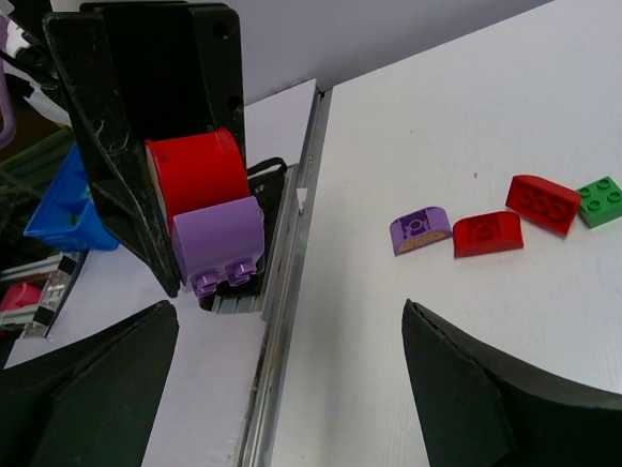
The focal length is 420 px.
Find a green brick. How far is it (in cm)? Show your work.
Location: (605, 202)
Endpoints: (594, 182), (610, 221)
Size in pixels = √((610 − 594)² + (221 − 182)²) = 42 px
Actual size ≈ 3.6 cm
Distance = focal length × actual size / size in pixels = 420 × 3.6 / 42 = 36.0 cm
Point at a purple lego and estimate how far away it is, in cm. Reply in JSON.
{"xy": [217, 241], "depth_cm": 15.8}
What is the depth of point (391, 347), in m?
0.410
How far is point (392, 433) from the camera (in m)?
0.370
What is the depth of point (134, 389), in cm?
11.3
